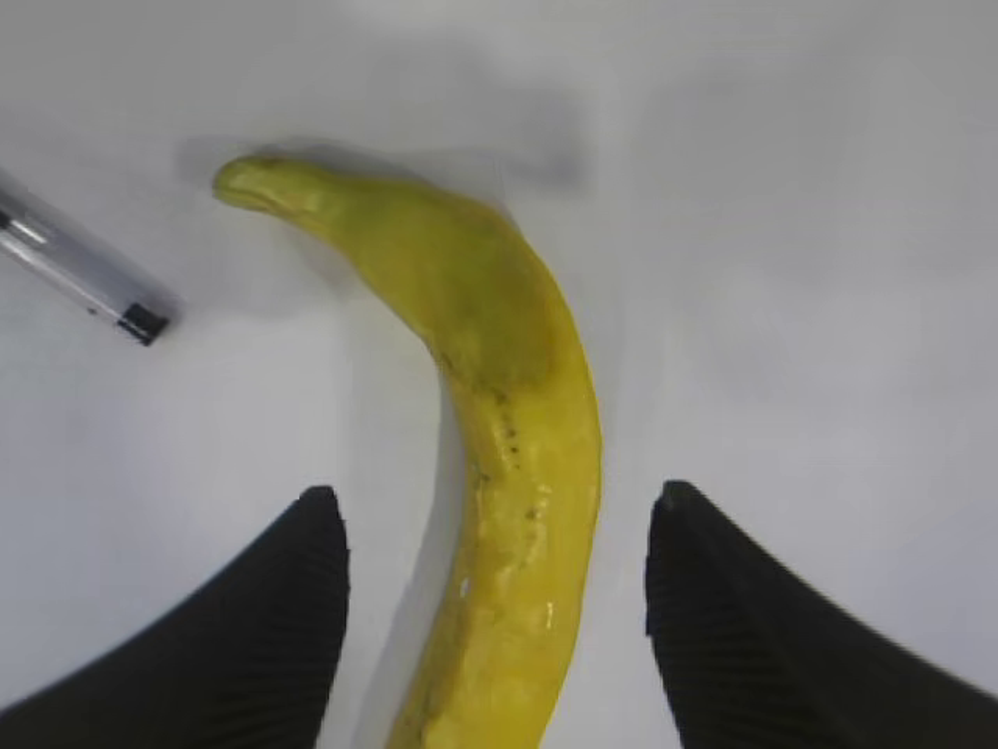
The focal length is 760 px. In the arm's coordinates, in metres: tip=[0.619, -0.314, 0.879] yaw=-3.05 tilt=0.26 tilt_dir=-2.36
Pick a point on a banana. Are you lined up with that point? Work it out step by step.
Banana: pixel (515, 423)
Spot straight below the gripper: (439, 389)
Error right in the image ≈ 0.015 m
Error up in the image ≈ -0.004 m
Image right, in the arm's axes = (cos(yaw), sin(yaw)) = (cos(-3.05), sin(-3.05)) = (-0.996, -0.091)
Image up, in the arm's axes = (-sin(yaw), cos(yaw)) = (0.091, -0.996)
Move = error right × image right + error up × image up = 0.015 × (-0.996, -0.091) + (-0.004) × (0.091, -0.996) = (-0.015, 0.003) m
New position = tip + move = (0.619, -0.314) + (-0.015, 0.003) = (0.604, -0.311) m
Length of the move = √((-0.015)² + 0.003²) = 0.015 m
Lined up (within 0.02 m)? 0.015 < 0.02, so yes
